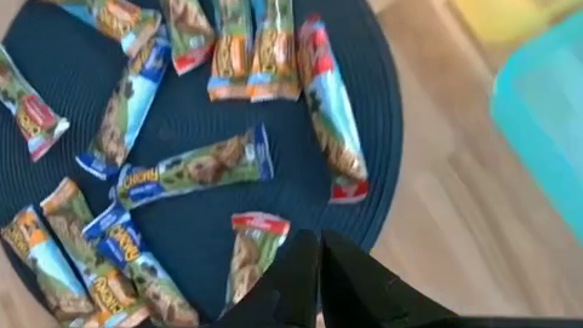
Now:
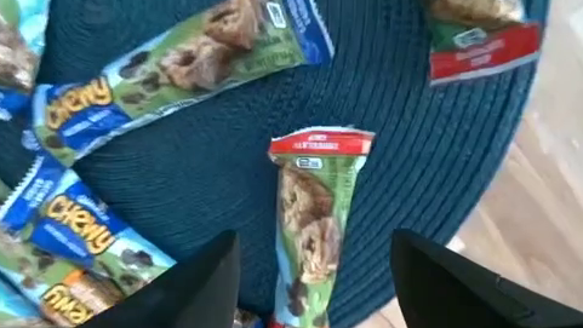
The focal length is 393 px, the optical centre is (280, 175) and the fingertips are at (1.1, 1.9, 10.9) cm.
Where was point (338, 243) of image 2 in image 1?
[256, 281]
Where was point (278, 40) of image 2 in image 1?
[247, 165]
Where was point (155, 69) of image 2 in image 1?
[183, 168]
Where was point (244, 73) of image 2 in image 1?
[227, 178]
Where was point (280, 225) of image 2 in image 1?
[231, 266]
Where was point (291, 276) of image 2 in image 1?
[229, 297]
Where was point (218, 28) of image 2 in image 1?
[218, 153]
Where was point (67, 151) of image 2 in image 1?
[129, 202]
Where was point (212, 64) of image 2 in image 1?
[212, 171]
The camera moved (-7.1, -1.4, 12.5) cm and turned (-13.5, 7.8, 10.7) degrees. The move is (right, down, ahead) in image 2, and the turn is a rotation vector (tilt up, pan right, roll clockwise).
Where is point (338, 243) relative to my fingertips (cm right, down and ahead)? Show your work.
Match in image 1: (256, 281)
Lens distortion: small
Without the rotation = (256, 281) rotated by (13.5, -7.8, -10.7) degrees = (215, 195)
Shift in x = 215 - 338 = -123 px
Pixels from centre = 215 - 280 = -65 px
Depth = (focal length · move right - pixels from centre · move ahead) / shift = (393 · (-7.1) - (-65) · 12.5) / (-123) = (-2790.3 - (-812.5)) / (-123) = -1977.8 / (-123) = 16.1 cm
Right of the camera = (x - centre x) · depth / focal length = (338 - 280) · 16.1 / 393 = 2.4 cm
Down from the camera = (y - centre y) · depth / focal length = (243 - 175) · 16.1 / 393 = 2.8 cm
From the fingertips = (right, down, depth) - fingertips = (2.4, 2.8, 16.1) - (1.1, 1.9, 10.9) = (1.3, 0.9, 5.2) cm
Between the fingers? no
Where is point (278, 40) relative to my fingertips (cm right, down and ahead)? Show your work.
Match in image 1: (247, 165)
Lens distortion: small
Without the rotation = (247, 165) rotated by (13.5, -7.8, -10.7) degrees = (180, 81)
Shift in x = 180 - 278 = -98 px
Pixels from centre = 180 - 280 = -100 px
Depth = (focal length · move right - pixels from centre · move ahead) / shift = (393 · (-7.1) - (-100) · 12.5) / (-98) = (-2790.3 - (-1250)) / (-98) = -1540.3 / (-98) = 15.7 cm
Right of the camera = (x - centre x) · depth / focal length = (278 - 280) · 15.7 / 393 = -0.1 cm
Down from the camera = (y - centre y) · depth / focal length = (40 - 175) · 15.7 / 393 = -5.4 cm
From the fingertips = (right, down, depth) - fingertips = (-0.1, -5.4, 15.7) - (1.1, 1.9, 10.9) = (-1.2, -7.3, 4.8) cm
Between the fingers? no
